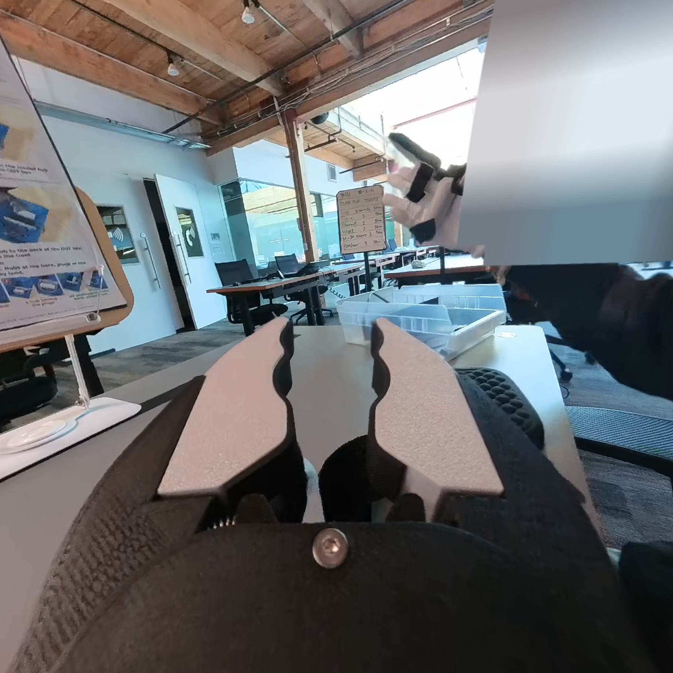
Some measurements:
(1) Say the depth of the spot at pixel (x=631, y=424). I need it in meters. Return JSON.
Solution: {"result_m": 0.367}
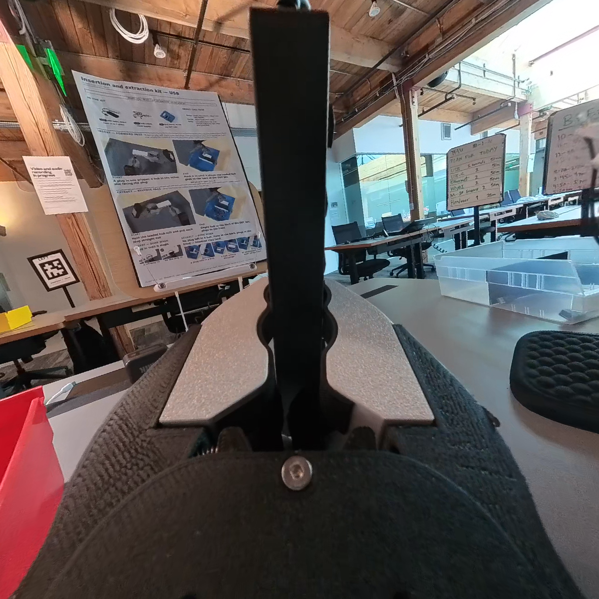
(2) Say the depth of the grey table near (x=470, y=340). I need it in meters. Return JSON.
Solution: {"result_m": 0.393}
